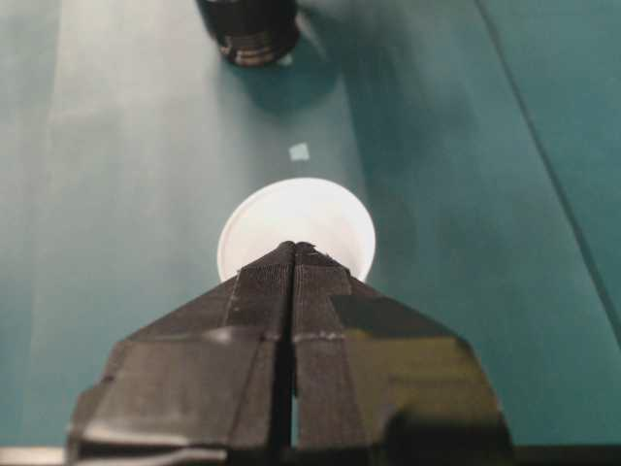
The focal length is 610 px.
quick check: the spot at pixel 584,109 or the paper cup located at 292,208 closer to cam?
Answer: paper cup located at 292,208
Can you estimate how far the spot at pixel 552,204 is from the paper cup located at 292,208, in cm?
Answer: 16.2
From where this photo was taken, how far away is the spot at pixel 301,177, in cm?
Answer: 40.6
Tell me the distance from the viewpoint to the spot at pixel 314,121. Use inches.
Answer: 16.9
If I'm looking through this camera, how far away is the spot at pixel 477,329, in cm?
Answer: 33.8
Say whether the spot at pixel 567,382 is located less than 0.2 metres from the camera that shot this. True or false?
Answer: false
